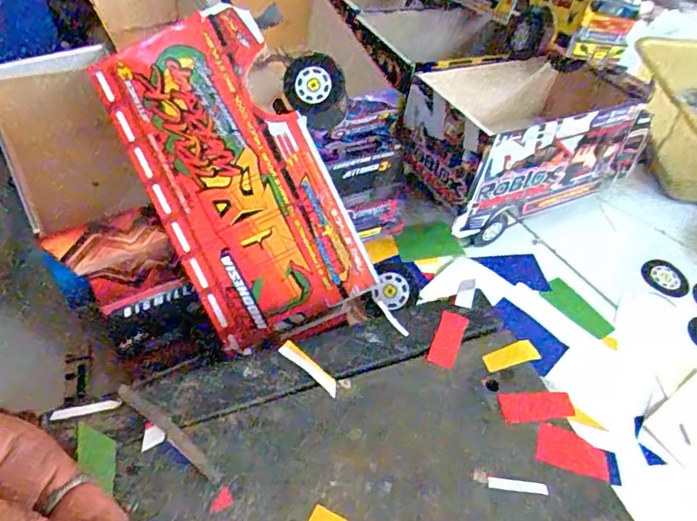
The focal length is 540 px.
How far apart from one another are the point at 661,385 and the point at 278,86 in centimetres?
49.3

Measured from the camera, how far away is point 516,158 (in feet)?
1.80

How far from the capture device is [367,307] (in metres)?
0.44

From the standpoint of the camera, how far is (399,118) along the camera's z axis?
0.58 meters

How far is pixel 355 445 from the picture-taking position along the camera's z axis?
296mm

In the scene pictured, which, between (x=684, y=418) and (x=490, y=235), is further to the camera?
(x=490, y=235)

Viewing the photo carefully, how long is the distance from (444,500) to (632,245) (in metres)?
0.53

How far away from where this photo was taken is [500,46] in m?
0.69

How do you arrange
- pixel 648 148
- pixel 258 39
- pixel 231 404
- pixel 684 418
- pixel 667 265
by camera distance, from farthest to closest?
pixel 648 148
pixel 667 265
pixel 684 418
pixel 258 39
pixel 231 404

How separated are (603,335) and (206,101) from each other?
18.76 inches

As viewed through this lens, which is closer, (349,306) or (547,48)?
(349,306)

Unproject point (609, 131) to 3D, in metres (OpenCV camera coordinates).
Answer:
(0.291, -0.144, 0.606)

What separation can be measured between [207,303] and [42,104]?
0.33 m

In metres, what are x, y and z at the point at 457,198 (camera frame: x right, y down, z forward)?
(0.113, -0.065, 0.563)

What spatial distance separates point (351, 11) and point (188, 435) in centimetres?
57.1

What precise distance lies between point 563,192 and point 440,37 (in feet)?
0.93

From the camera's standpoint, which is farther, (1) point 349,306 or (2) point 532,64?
(2) point 532,64

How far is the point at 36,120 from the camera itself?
22.99 inches

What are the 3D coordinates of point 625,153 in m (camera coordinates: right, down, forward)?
(0.349, -0.134, 0.683)

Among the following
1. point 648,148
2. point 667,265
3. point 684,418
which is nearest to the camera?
point 684,418

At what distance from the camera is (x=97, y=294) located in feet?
1.42

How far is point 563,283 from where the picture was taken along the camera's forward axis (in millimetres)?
645

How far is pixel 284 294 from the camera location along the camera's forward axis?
1.424 feet
